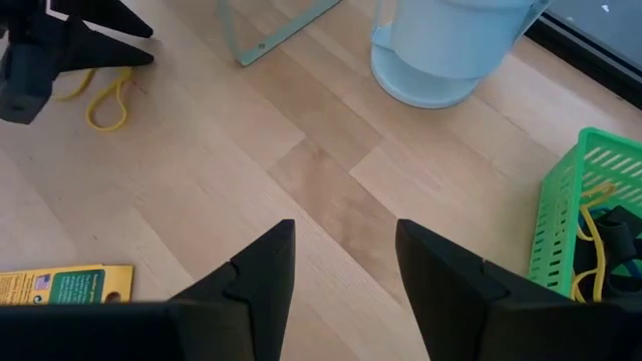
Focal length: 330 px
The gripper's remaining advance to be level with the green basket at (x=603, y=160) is 13 cm.
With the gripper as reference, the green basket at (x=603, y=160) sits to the right.
